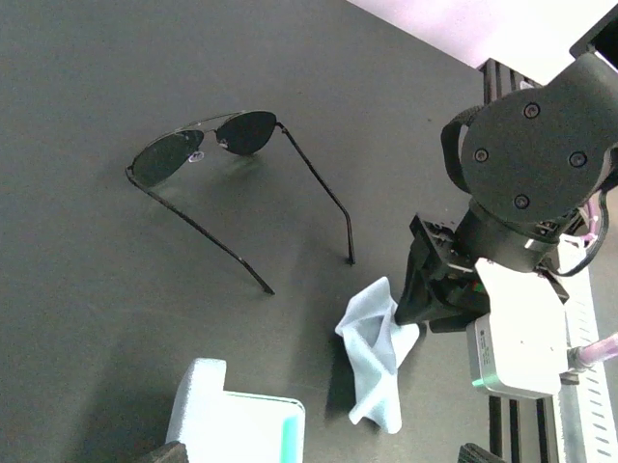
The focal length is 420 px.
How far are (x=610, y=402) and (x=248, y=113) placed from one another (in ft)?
1.421

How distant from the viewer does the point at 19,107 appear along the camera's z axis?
35.0 cm

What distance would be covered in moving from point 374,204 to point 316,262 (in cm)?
10.1

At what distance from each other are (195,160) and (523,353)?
28.0 cm

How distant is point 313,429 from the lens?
0.292m

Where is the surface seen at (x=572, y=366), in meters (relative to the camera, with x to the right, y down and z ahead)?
(0.142, 0.073, 0.220)

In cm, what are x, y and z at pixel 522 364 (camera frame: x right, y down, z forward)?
(10.9, 6.8, 20.9)

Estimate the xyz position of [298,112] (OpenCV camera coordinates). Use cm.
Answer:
(-1.1, -13.1, 46.2)

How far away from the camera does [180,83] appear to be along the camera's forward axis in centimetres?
42.5

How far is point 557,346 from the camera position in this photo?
22.0 cm

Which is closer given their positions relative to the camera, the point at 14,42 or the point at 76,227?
the point at 76,227

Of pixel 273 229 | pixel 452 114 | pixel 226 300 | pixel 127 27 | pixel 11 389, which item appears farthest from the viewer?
pixel 452 114

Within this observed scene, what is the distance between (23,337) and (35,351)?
0.040ft

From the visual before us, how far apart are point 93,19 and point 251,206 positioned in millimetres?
261

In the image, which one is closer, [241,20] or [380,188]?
[380,188]

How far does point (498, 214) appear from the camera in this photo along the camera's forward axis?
0.184m

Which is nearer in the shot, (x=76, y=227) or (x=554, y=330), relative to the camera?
(x=554, y=330)

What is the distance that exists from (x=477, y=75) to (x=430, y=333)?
1.536 feet

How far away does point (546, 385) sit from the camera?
0.209 meters

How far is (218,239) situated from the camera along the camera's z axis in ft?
1.137

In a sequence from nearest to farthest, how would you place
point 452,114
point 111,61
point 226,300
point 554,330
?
point 554,330 < point 226,300 < point 111,61 < point 452,114

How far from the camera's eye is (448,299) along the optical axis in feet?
0.799

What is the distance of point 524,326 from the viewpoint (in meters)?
0.219
